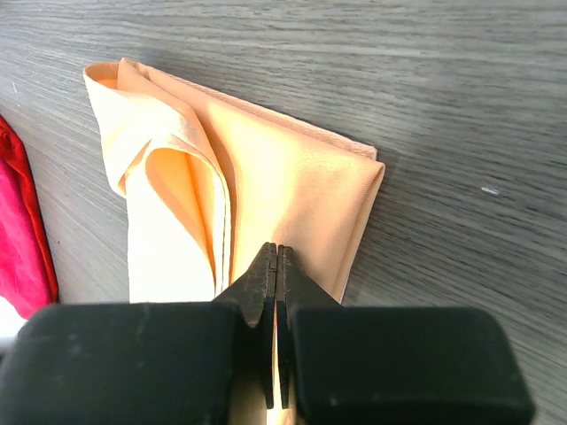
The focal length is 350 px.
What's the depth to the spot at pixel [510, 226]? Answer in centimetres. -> 9.4 cm.
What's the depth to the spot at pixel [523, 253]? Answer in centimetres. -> 9.4 cm.
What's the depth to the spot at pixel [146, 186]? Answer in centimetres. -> 16.9 cm.
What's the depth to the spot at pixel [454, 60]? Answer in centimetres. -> 9.2 cm.
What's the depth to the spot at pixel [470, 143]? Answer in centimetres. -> 9.5 cm.
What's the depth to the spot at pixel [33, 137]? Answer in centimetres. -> 35.7 cm.
